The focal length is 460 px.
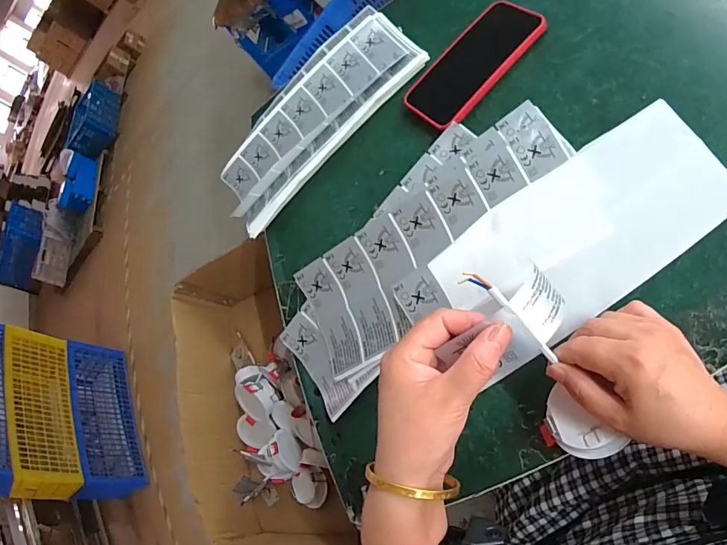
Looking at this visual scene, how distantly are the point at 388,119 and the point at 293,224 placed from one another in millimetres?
167

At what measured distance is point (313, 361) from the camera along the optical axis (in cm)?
47.7

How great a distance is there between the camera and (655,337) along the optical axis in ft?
0.775

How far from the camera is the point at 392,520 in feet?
0.871

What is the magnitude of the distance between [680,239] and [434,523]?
0.919 ft

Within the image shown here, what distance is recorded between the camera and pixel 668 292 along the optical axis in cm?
28.3

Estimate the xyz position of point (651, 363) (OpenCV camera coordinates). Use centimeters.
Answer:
(16.4, 5.8, 22.4)

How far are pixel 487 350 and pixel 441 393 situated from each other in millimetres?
38

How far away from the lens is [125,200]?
2.814 meters

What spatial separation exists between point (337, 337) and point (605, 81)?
0.361 metres

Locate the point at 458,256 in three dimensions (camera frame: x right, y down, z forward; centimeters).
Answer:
(8.3, -1.4, 39.1)

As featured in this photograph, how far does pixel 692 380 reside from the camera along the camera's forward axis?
0.720ft

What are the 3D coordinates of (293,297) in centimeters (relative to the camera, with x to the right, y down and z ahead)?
(-8.1, 2.9, 52.1)

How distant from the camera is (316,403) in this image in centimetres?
46.3

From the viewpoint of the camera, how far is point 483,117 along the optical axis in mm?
416

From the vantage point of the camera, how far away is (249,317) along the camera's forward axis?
2.832 feet
